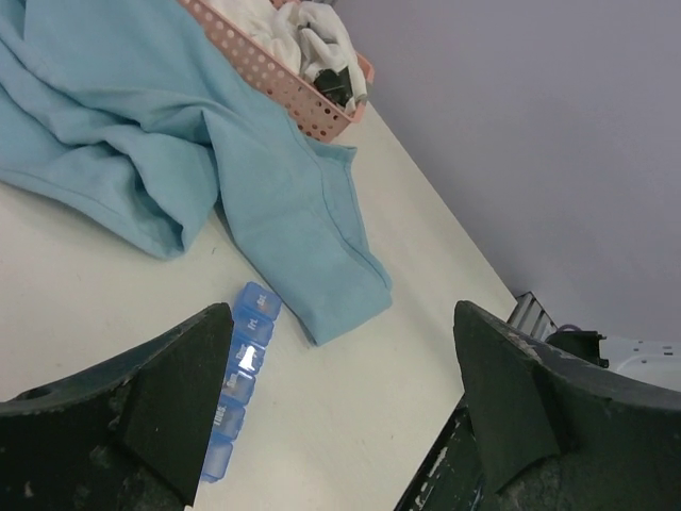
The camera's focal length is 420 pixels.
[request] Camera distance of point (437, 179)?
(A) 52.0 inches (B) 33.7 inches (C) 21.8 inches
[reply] (B) 33.7 inches
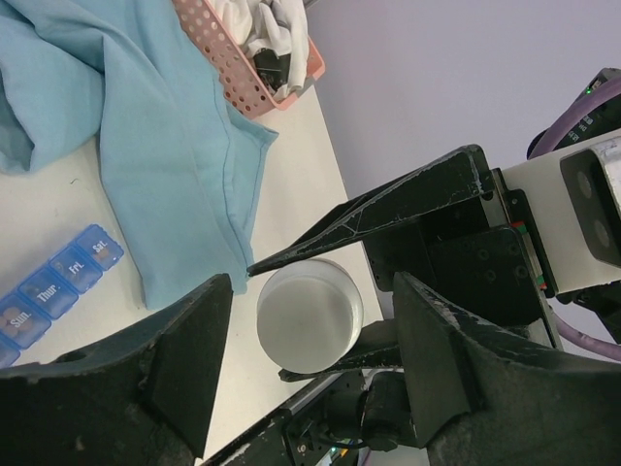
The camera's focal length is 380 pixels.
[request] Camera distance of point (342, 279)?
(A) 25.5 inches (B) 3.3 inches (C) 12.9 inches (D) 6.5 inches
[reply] (D) 6.5 inches
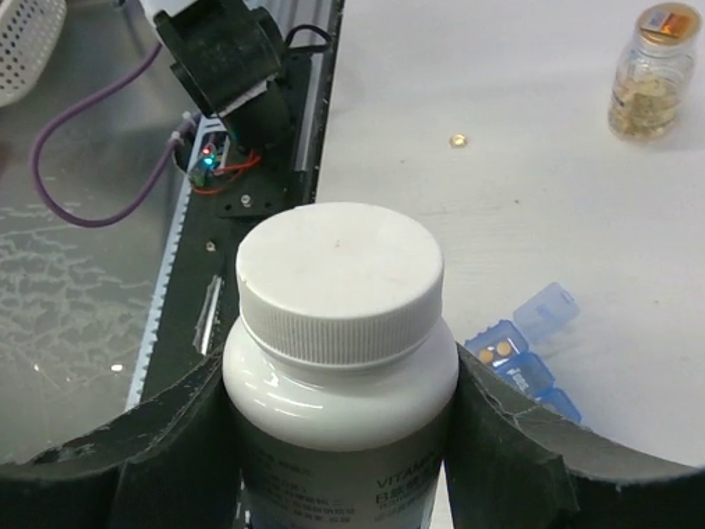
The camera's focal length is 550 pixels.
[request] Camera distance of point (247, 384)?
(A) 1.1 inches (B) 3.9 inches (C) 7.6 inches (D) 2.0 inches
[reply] (B) 3.9 inches
